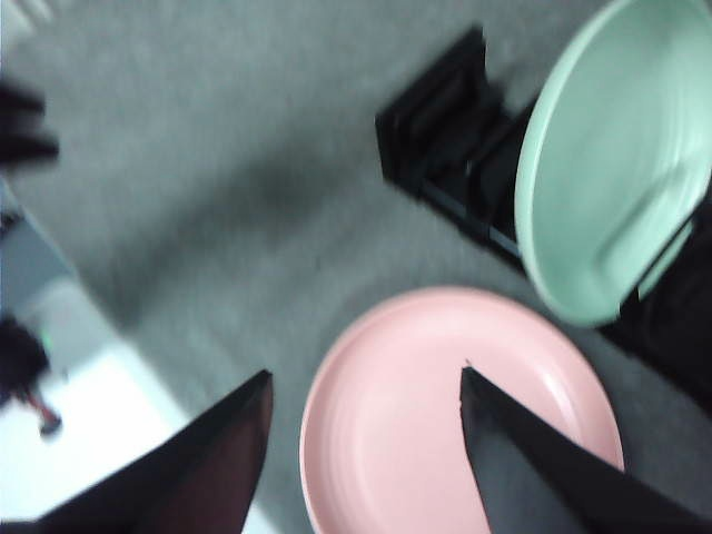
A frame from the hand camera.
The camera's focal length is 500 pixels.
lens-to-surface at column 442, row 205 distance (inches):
16.0
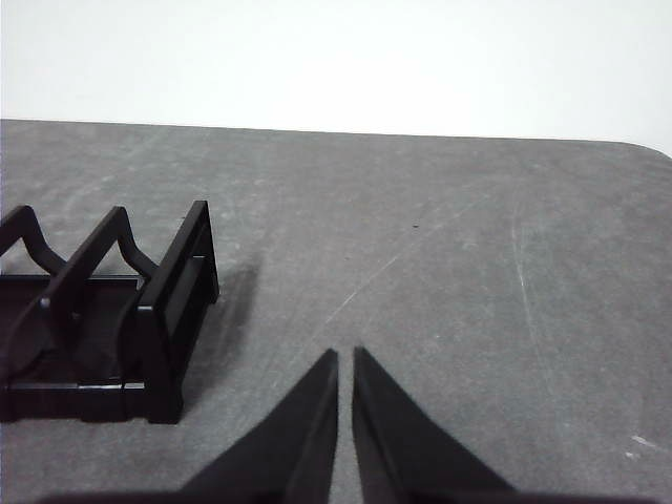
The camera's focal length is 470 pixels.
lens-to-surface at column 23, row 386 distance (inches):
9.8
